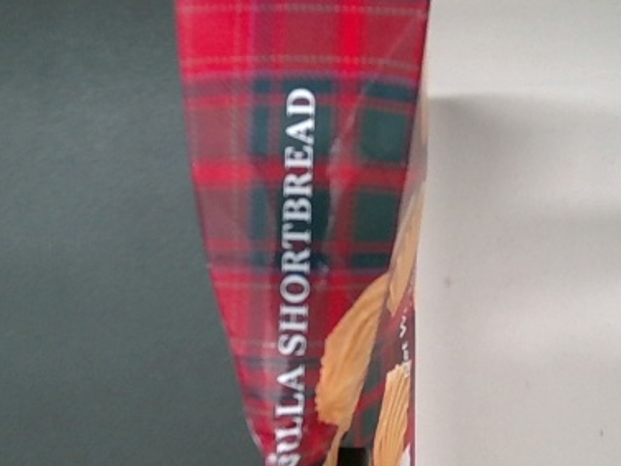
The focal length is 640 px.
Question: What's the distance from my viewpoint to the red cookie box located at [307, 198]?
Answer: It's 3.8 in away.

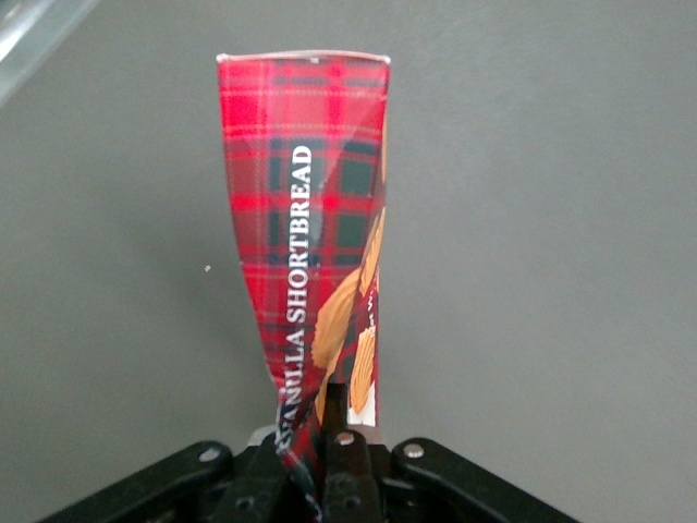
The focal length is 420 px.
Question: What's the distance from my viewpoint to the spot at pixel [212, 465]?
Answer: It's 4.1 in away.

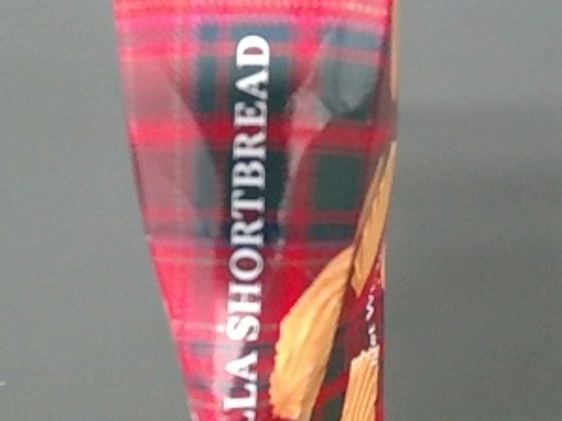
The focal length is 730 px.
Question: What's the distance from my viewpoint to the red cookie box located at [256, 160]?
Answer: It's 3.7 in away.

